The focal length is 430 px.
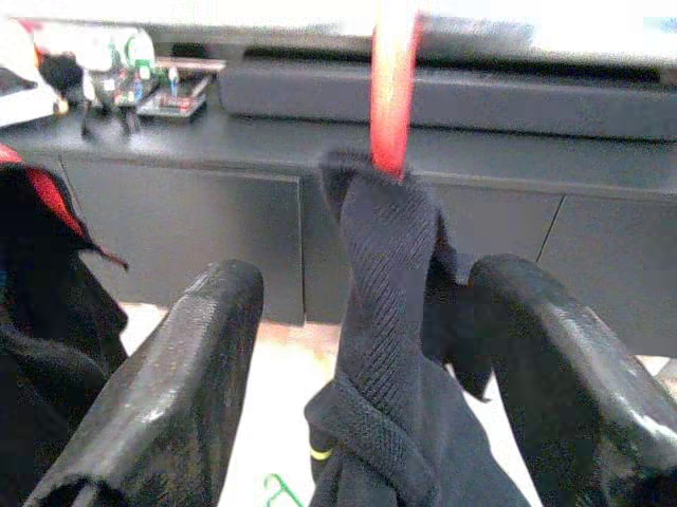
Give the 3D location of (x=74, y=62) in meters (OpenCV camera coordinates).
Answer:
(-0.505, -0.365, 0.810)

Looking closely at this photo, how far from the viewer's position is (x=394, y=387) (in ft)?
0.290

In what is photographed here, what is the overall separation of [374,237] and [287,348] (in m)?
1.001

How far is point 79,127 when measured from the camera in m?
0.712

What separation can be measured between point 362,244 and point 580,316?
41 mm

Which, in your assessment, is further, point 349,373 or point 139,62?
point 139,62

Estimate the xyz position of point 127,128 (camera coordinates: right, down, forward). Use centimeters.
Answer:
(-35.2, -21.0, 70.7)

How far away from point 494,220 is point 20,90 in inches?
32.10

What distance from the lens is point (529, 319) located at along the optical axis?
7.5cm

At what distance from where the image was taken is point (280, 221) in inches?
26.50

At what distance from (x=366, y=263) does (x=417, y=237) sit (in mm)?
12

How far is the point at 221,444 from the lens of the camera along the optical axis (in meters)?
0.069

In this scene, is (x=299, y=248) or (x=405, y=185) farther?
(x=299, y=248)

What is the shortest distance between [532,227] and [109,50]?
3.023 ft

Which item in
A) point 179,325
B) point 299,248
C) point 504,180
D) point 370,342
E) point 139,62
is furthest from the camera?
point 139,62

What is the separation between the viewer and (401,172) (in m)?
0.089

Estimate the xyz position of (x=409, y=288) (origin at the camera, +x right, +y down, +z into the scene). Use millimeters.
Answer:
(14, 7, 89)

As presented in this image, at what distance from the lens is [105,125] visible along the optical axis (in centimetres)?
71.5

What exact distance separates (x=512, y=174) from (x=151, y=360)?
62.4 centimetres

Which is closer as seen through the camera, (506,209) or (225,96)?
(506,209)

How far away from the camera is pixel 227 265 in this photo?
0.312 feet

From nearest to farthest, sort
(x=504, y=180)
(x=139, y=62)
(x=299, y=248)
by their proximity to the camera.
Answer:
(x=504, y=180)
(x=299, y=248)
(x=139, y=62)

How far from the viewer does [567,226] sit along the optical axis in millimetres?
635
